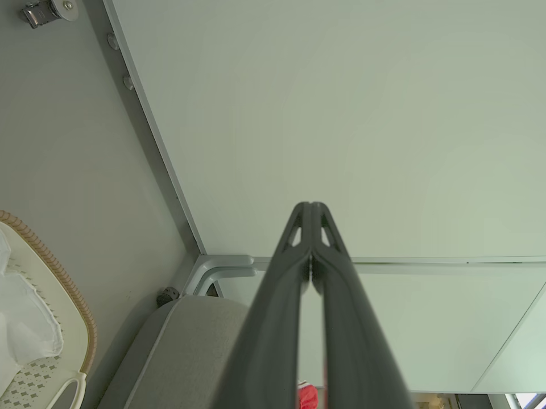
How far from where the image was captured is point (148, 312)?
797 mm

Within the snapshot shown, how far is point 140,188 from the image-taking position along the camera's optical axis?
77.0 cm

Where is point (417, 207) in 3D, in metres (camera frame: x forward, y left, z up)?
(0.717, -0.394, -0.007)

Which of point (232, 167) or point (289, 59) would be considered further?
point (232, 167)

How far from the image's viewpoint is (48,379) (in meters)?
0.42

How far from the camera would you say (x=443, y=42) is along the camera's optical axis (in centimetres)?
48.4

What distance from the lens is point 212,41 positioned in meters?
0.57

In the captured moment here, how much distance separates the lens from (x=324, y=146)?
663mm

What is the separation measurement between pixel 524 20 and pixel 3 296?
0.95m

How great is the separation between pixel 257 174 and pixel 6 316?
20.84 inches

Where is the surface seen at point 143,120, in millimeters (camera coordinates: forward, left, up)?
(775, 348, 228)

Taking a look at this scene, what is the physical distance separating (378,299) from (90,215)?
2.861 feet

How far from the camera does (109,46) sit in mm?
657

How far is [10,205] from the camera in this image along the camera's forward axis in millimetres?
467

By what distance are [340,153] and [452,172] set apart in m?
0.28

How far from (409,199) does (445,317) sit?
0.54 meters

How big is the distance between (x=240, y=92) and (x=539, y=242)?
0.92 m

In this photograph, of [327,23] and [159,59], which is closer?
[327,23]

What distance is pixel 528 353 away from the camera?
1.03 metres

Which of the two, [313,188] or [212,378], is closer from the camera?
[212,378]

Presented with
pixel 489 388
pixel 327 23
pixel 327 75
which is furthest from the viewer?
pixel 489 388

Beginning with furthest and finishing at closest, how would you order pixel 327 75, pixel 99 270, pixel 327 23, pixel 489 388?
pixel 489 388 > pixel 99 270 > pixel 327 75 > pixel 327 23

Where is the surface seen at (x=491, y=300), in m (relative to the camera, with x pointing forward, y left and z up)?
(0.849, -0.729, -0.326)
